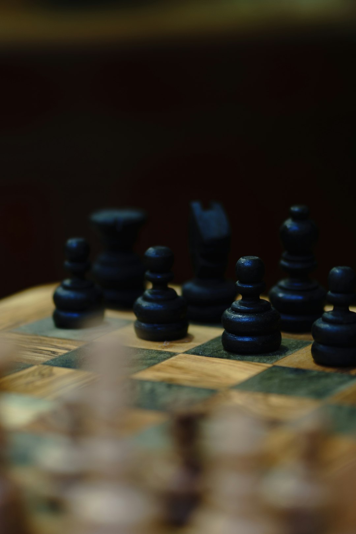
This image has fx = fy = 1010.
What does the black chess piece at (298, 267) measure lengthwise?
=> About 5.0 centimetres
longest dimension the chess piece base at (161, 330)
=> About 2.0 centimetres
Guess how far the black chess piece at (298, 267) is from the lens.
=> About 40.6 centimetres
